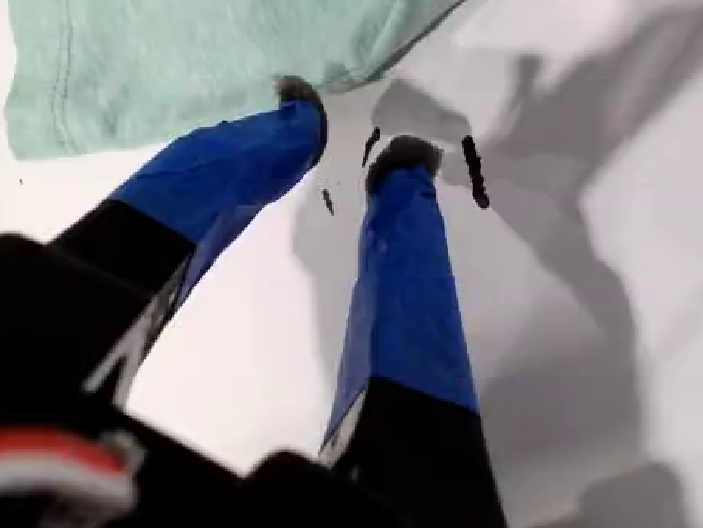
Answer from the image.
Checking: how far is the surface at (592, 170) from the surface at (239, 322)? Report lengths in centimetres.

11.8 centimetres

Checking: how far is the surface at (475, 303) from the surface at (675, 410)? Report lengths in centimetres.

5.4 centimetres

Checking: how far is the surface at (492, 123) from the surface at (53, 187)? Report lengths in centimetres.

15.5 centimetres

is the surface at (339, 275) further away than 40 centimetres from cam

no

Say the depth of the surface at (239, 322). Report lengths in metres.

0.239 metres

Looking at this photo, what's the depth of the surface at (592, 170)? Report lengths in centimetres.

17.4 centimetres

